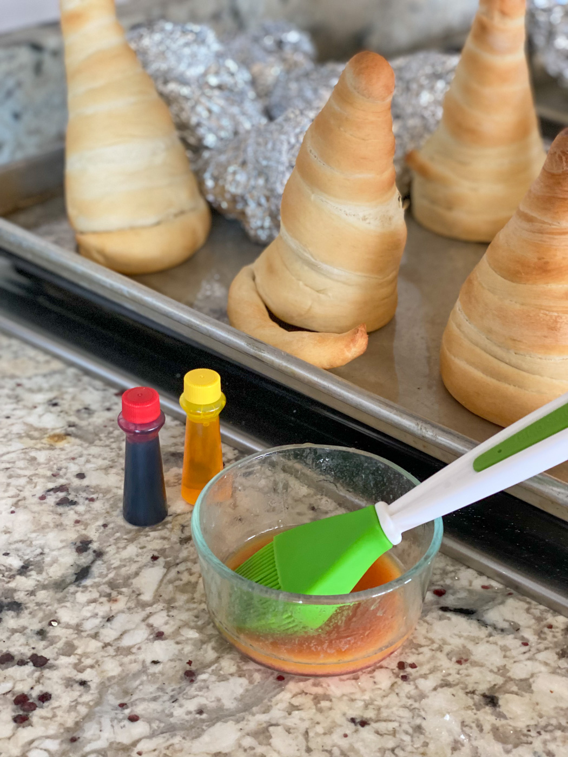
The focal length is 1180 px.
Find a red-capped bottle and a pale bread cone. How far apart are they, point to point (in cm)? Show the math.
Red-capped bottle: pixel (142, 457), depth ≈ 51.4 cm
Pale bread cone: pixel (333, 227), depth ≈ 55.7 cm
Difference across the image ≈ 13.5 cm
Depth difference = 55.7 - 51.4 = 4.3 cm
Straight-line distance = √(difference across the image² + depth difference²) = √(13.5² + 4.3²) = 14.2 cm
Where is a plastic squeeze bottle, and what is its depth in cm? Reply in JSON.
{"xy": [200, 430], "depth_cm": 52.8}
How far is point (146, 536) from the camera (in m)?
0.525
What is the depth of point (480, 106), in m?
0.642
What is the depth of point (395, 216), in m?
0.566
